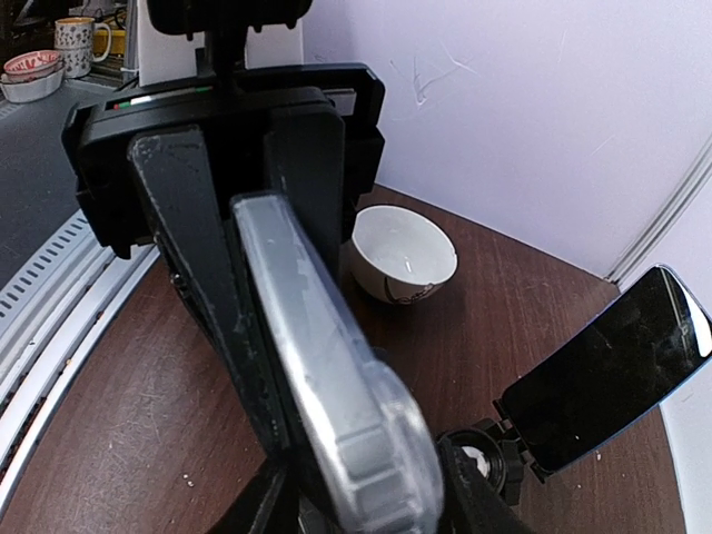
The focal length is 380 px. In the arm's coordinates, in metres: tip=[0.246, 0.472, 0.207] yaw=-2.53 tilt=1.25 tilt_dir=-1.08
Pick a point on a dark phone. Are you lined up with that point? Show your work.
Dark phone: at (649, 342)
Going straight down, the gripper lands at: (275, 531)
Error right in the image ≈ 0.143 m
Error up in the image ≈ 0.051 m
Image right, in the arm's axes = (cos(yaw), sin(yaw)) = (cos(-2.53), sin(-2.53)) = (-0.819, -0.574)
Image up, in the arm's axes = (-sin(yaw), cos(yaw)) = (0.574, -0.819)
Move = error right × image right + error up × image up = 0.143 × (-0.819, -0.574) + 0.051 × (0.574, -0.819) = (-0.088, -0.124) m
New position = tip + move = (0.246, 0.472) + (-0.088, -0.124) = (0.158, 0.348) m
Length of the move = √((-0.088)² + (-0.124)²) = 0.152 m
Lined up (within 0.02 m)? 0.152 ≥ 0.02, so no
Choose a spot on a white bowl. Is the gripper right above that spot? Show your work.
White bowl: at (404, 258)
Going straight down, the gripper lands at: (275, 531)
Error right in the image ≈ 0.105 m
Error up in the image ≈ 0.287 m
Image right, in the arm's axes = (cos(yaw), sin(yaw)) = (cos(-2.53), sin(-2.53)) = (-0.819, -0.574)
Image up, in the arm's axes = (-sin(yaw), cos(yaw)) = (0.574, -0.819)
Move = error right × image right + error up × image up = 0.105 × (-0.819, -0.574) + 0.287 × (0.574, -0.819) = (0.079, -0.295) m
New position = tip + move = (0.246, 0.472) + (0.079, -0.295) = (0.325, 0.177) m
Length of the move = √(0.079² + (-0.295)²) = 0.305 m
Lined up (within 0.02 m)? 0.305 ≥ 0.02, so no
